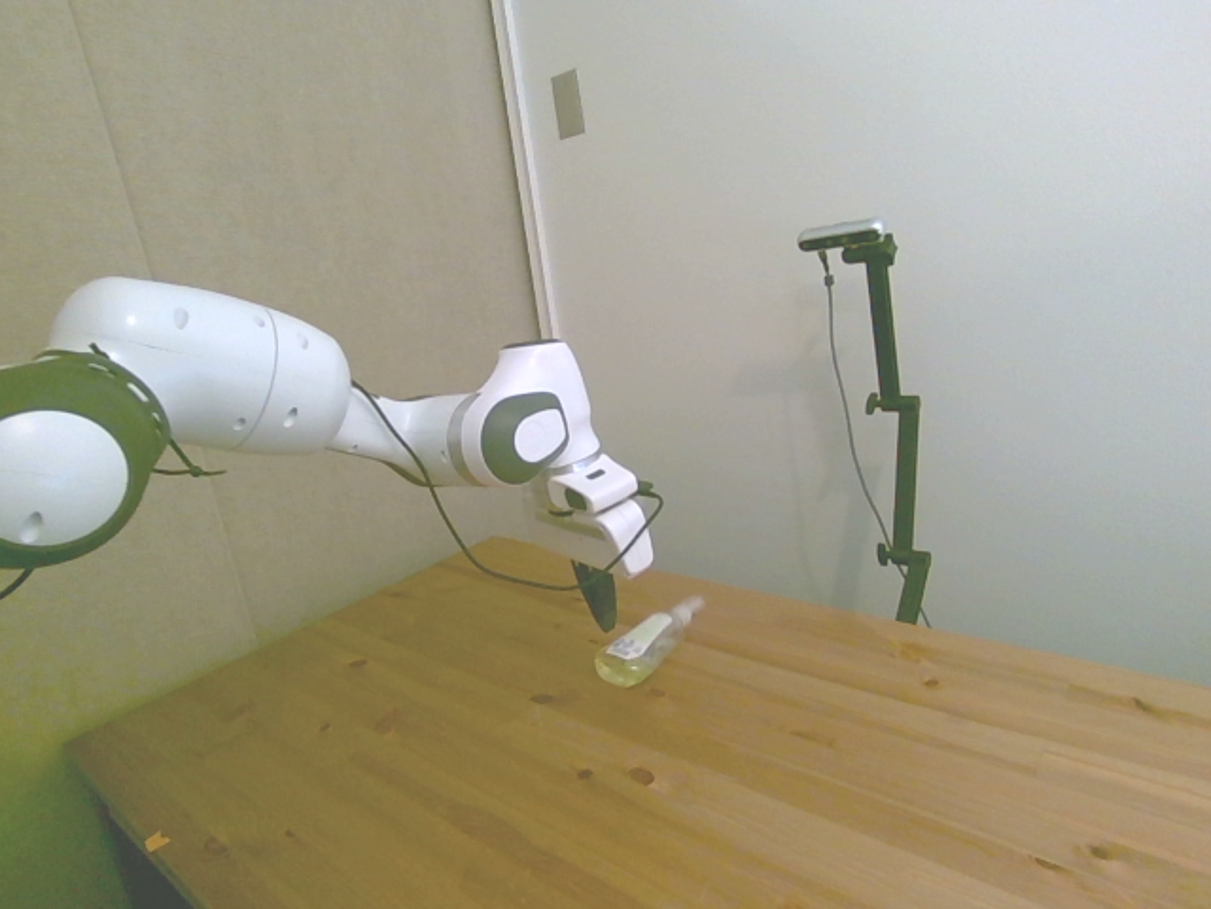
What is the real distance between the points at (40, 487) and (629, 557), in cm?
50.7
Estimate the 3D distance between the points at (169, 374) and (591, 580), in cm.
50.5
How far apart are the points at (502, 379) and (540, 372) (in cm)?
4.0
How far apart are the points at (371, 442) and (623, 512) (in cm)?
25.8
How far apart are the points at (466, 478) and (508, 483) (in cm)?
4.5
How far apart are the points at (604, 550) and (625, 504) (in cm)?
5.6
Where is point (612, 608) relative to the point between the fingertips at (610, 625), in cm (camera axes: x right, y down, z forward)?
0.2, -2.3, -1.5
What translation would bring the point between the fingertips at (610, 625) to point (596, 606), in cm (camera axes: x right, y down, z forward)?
-1.6, -2.6, -1.8
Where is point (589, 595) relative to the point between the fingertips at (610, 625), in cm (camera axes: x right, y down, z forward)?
-2.4, -3.8, -1.3
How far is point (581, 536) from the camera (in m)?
0.82
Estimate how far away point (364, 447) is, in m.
0.71
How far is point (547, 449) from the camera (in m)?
0.72
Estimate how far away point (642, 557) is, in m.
0.77
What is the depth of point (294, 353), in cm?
52.1
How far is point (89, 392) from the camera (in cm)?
39.3
